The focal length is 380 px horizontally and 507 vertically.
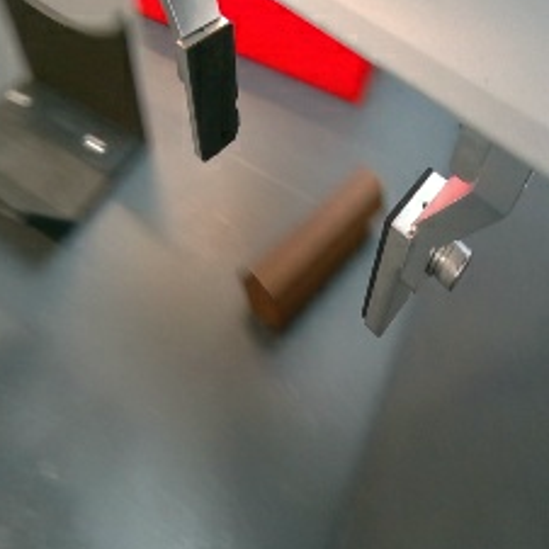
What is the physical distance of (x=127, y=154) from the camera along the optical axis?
0.272 metres

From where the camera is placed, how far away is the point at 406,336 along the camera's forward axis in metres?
0.214

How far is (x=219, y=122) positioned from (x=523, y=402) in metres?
0.164

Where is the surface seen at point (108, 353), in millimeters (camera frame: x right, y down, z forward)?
(-93, 33, 209)

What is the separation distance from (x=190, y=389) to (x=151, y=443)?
0.028 meters

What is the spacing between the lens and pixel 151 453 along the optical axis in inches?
7.35

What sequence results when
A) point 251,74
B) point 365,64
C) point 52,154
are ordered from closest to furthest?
point 52,154 → point 365,64 → point 251,74

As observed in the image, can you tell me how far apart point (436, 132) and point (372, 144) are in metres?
0.059

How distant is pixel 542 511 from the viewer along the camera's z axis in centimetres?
14.6

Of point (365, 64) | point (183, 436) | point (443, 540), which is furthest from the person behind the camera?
point (365, 64)

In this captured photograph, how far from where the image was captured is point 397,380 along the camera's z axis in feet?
0.653

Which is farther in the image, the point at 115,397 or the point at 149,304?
the point at 149,304

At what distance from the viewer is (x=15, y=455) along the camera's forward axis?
0.181m

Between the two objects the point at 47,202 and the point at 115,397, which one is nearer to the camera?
the point at 115,397

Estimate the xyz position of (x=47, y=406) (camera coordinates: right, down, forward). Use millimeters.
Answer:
(-118, 52, 193)

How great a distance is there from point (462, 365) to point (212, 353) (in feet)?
0.425

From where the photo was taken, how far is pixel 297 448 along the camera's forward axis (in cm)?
19.3

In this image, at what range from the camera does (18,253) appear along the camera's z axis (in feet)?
0.770

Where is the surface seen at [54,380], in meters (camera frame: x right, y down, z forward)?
(-0.118, 0.042, 0.200)

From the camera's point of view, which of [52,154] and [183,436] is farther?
[52,154]

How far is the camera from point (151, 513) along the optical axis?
17.4 centimetres

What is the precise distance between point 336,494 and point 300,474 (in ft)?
0.062

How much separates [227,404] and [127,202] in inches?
5.17
